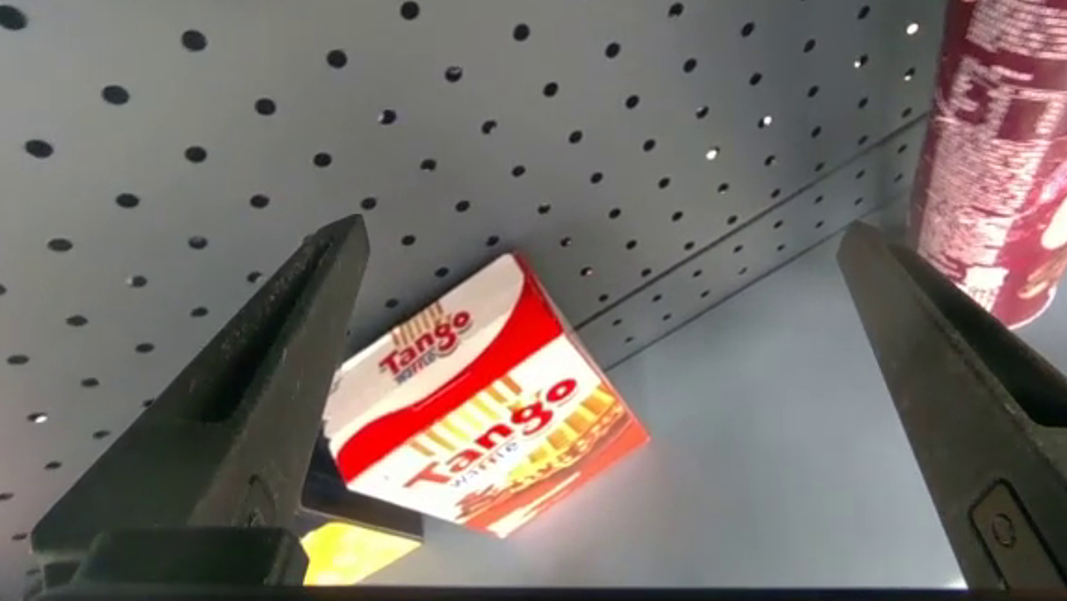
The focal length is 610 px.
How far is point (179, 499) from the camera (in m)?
0.066
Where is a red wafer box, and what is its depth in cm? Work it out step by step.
Position in the image: (482, 406)
Opposite edges: (361, 493), (579, 344)
Size in the image = √((579 − 361)² + (493 − 344)²) = 264 px
Real size ≈ 10.0 cm
Depth = focal length × real size ÷ size in the image = 610 × 10.0 ÷ 264 = 23.1 cm
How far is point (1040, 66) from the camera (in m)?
0.167
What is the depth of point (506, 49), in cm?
19.4
